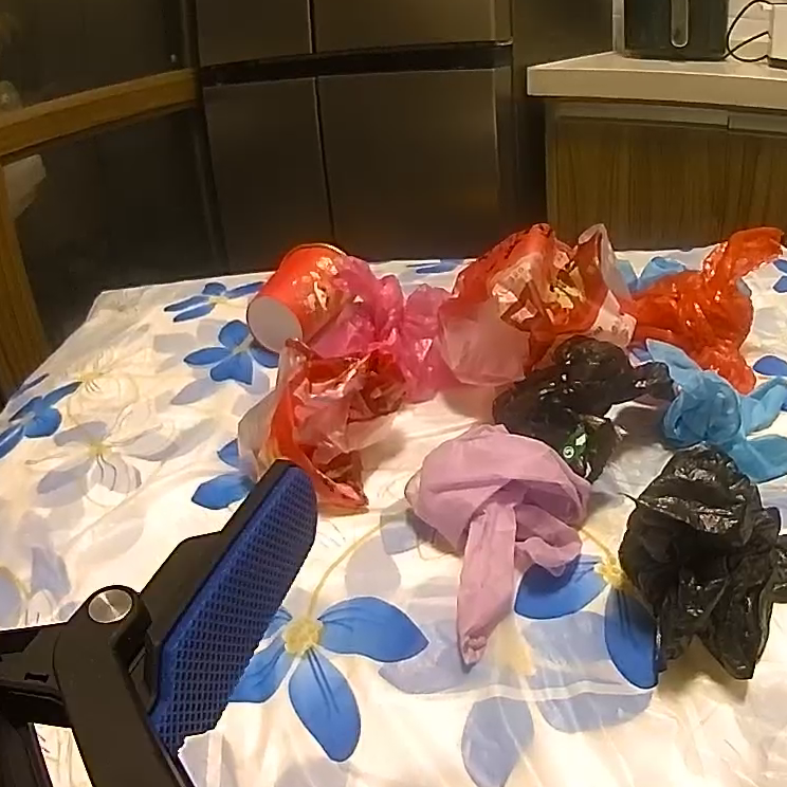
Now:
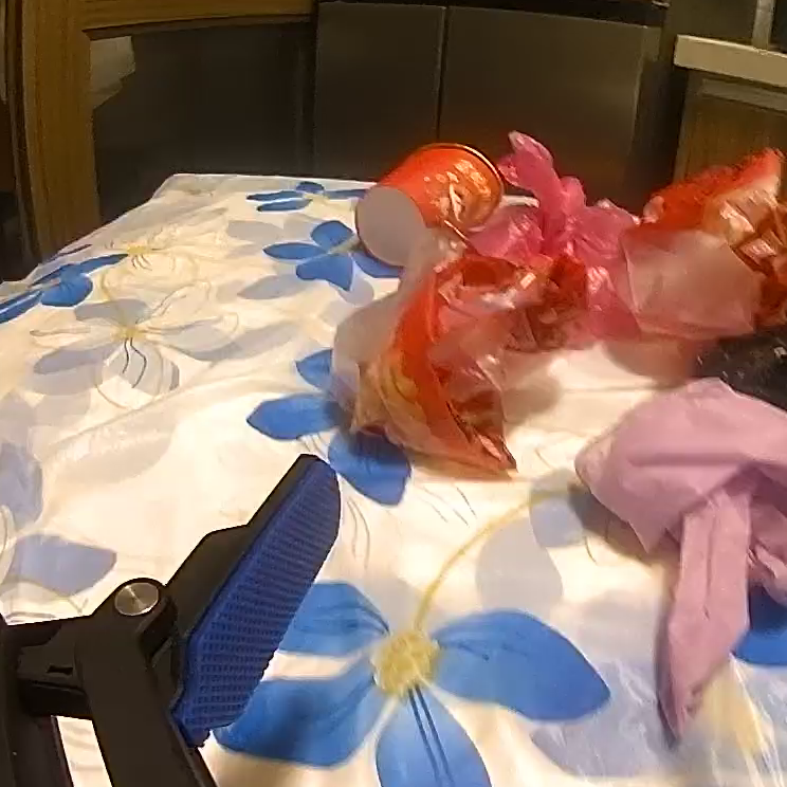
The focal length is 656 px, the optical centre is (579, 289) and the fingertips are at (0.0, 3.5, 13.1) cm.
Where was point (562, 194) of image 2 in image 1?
[381, 293]
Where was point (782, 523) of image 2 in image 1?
[547, 518]
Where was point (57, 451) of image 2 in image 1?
[71, 546]
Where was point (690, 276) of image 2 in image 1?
[485, 339]
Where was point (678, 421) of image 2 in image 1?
[458, 460]
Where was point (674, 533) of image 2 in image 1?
[465, 535]
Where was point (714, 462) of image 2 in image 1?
[484, 485]
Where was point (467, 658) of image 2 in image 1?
[339, 629]
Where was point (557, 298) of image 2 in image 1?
[378, 380]
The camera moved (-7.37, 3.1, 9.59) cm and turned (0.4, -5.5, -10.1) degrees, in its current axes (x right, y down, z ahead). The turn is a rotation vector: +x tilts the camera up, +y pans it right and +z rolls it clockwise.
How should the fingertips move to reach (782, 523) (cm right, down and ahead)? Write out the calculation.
In image 1: (547, 518)
Lens distortion: too large to triangulate
Depth by eye ≈ 19.9 cm
Right of the camera ≈ 6.7 cm
Down from the camera ≈ 7.7 cm
From the fingertips = (right, down, depth) - fingertips = (6.7, 7.7, 19.9) - (0.0, 3.5, 13.1) = (6.7, 4.2, 6.8) cm
Between the fingers? no
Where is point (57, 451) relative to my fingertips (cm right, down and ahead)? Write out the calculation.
In image 1: (71, 546)
Lens distortion: too large to triangulate
Depth by eye ≈ 17.6 cm
Right of the camera ≈ -18.9 cm
Down from the camera ≈ 5.9 cm
From the fingertips = (right, down, depth) - fingertips = (-18.9, 5.9, 17.6) - (0.0, 3.5, 13.1) = (-18.9, 2.4, 4.5) cm
Between the fingers? no
